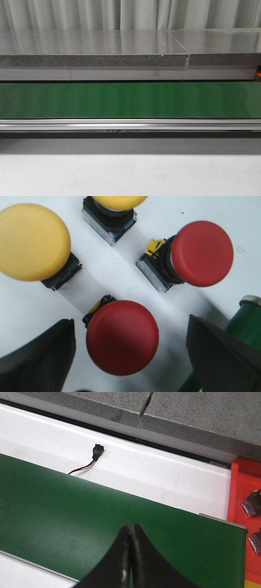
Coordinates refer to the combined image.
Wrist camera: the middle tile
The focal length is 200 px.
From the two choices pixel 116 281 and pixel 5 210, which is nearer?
pixel 5 210

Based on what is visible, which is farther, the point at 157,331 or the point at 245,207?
the point at 245,207

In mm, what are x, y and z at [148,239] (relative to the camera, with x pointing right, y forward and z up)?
(16, 189, 44)

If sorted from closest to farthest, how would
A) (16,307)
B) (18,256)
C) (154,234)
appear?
(18,256)
(16,307)
(154,234)

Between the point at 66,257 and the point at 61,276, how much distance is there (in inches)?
1.63

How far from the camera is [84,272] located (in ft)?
0.577

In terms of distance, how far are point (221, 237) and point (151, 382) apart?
0.137 m

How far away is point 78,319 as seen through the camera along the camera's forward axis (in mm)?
173

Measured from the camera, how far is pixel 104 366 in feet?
0.334

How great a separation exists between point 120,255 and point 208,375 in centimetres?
12.1

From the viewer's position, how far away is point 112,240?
0.166 m

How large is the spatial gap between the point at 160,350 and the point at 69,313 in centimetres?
8.8

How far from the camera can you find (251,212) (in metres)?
0.213

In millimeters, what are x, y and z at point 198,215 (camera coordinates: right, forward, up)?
(67, 201, 70)

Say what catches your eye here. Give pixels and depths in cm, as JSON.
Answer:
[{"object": "yellow button", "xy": [33, 242], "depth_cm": 9.7}, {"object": "green cylinder", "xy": [244, 327], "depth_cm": 12.8}]

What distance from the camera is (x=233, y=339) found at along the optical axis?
3.40 inches

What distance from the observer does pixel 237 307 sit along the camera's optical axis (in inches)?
8.01

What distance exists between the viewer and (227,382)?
0.254ft
